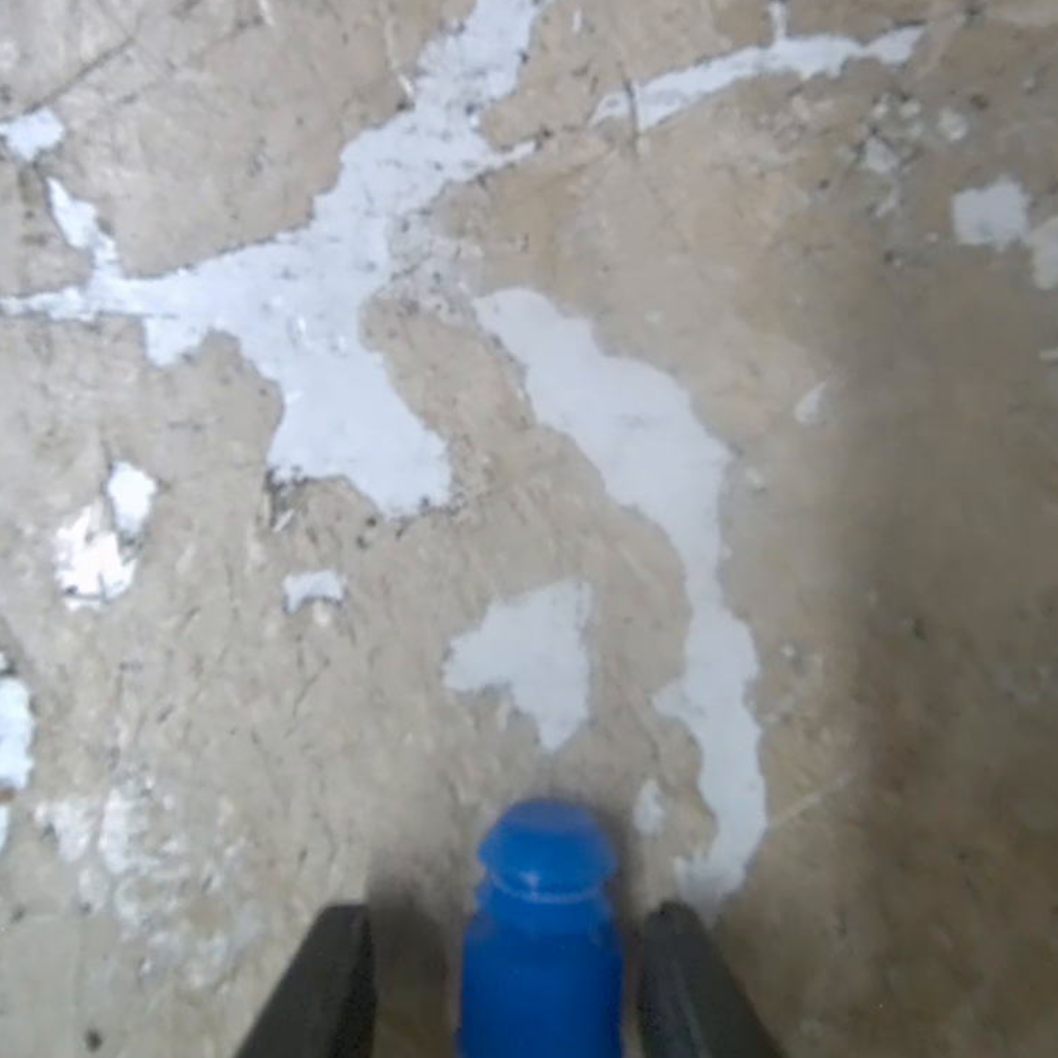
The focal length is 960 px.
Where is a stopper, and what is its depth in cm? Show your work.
Pixel: (542, 973)
Opposite edges: (462, 947), (622, 951)
Apparent span = √((622 - 462)² + (951 - 947)²) = 160 px
Actual span ≈ 1.5 cm
Distance from the camera = focal length × actual span / apparent span = 960 × 1.5 / 160 = 9.0 cm
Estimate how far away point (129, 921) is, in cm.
10.0
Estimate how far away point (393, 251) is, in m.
0.10
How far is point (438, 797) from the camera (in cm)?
10.0
